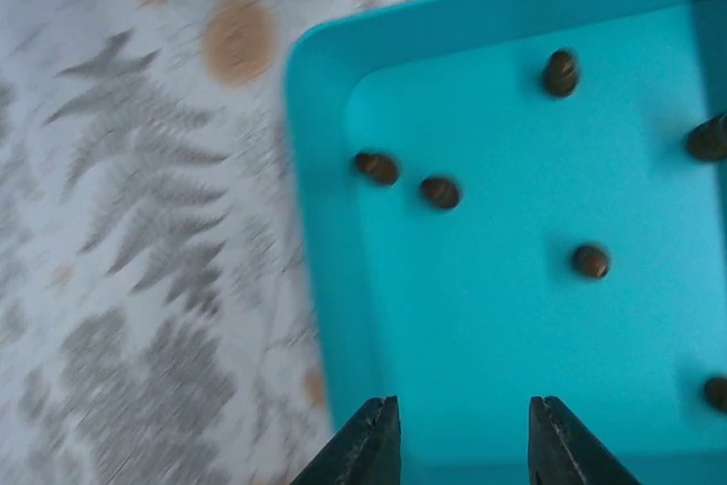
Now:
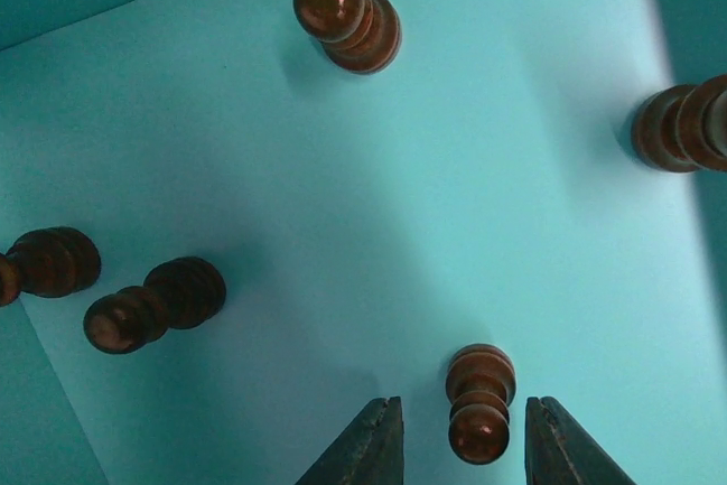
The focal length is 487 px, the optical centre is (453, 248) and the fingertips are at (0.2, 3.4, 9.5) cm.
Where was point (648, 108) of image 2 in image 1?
[694, 130]
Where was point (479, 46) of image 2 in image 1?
[616, 94]
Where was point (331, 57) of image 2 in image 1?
[543, 89]
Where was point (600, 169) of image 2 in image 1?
[668, 161]
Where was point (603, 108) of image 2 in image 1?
[672, 131]
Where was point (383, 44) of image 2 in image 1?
[571, 86]
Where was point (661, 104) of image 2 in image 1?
[701, 127]
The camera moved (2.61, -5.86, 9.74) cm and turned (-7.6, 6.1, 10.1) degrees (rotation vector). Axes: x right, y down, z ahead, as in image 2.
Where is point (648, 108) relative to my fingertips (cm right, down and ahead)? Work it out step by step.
Same point in image 1: (694, 130)
Lens distortion: small
Corrected for the turn = (694, 130) rotated by (7.6, -6.1, -10.1) degrees = (612, 29)
Disparity in y = 29 - 108 = -79 px
Pixels from centre = 29 - 248 = -219 px
Depth = (focal length * move down - pixels from centre * move ahead) / disparity = (487 * (-5.86) - (-219) * 9.74) / (-79) = (-2853.82 - (-2133.06)) / (-79) = -720.76 / (-79) = 9.1 cm
Right of the camera = (x - centre x) * depth / focal length = (648 - 453) * 9.1 / 487 = 3.6 cm
Down from the camera = (y - centre y) * depth / focal length = (108 - 248) * 9.1 / 487 = -2.6 cm
From the fingertips = (right, down, depth) - fingertips = (3.6, -2.6, 9.1) - (0.2, 3.4, 9.5) = (3.4, -6.0, -0.4) cm
Would the fingertips close on that exact spot? no
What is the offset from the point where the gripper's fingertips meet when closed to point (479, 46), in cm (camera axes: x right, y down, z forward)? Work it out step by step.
Same point in image 1: (616, 94)
Lens distortion: small
Corrected for the turn = (616, 94) rotated by (7.6, -6.1, -10.1) degrees = (532, 2)
Disparity in x = 532 - 479 = 53 px
Pixels from centre = 532 - 453 = 79 px
Depth = (focal length * move right - pixels from centre * move ahead) / disparity = (487 * 2.61 - 79 * 9.74) / 53 = (1271.07 - 769.46) / 53 = 501.61 / 53 = 9.5 cm
Right of the camera = (x - centre x) * depth / focal length = (479 - 453) * 9.5 / 487 = 0.5 cm
Down from the camera = (y - centre y) * depth / focal length = (46 - 248) * 9.5 / 487 = -3.9 cm
From the fingertips = (right, down, depth) - fingertips = (0.5, -3.9, 9.5) - (0.2, 3.4, 9.5) = (0.3, -7.3, 0.0) cm
Would the fingertips close on that exact spot? no
